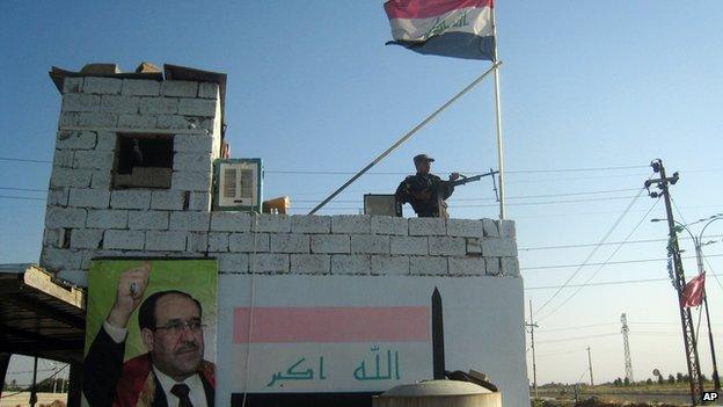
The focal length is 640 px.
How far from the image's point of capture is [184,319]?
7.73 m

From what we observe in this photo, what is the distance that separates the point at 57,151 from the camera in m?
8.25

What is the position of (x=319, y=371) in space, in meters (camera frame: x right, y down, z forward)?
(-0.52, 2.05, 7.85)

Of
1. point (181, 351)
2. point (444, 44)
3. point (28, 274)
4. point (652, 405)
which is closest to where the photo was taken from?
point (28, 274)

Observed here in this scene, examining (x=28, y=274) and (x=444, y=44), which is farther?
(x=444, y=44)

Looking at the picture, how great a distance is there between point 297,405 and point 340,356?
770 millimetres

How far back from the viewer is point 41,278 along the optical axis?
19.7ft

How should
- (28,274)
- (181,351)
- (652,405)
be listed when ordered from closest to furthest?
(28,274) → (181,351) → (652,405)

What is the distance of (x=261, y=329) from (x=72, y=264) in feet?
7.93

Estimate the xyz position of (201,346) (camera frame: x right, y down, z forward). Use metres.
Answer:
(-1.92, 1.70, 7.68)

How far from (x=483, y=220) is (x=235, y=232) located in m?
3.35

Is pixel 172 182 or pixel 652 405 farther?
pixel 652 405

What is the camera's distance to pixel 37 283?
5.89 metres

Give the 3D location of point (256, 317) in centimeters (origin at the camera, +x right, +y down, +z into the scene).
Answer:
(-129, 140, 790)

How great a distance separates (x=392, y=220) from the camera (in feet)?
28.1

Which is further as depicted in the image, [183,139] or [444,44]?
[444,44]

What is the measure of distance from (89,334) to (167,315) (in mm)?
879

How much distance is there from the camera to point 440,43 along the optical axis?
33.5ft

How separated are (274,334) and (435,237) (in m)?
2.46

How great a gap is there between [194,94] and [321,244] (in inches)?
105

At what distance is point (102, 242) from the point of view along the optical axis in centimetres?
792

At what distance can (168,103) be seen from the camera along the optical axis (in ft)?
28.1

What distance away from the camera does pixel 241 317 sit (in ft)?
25.8
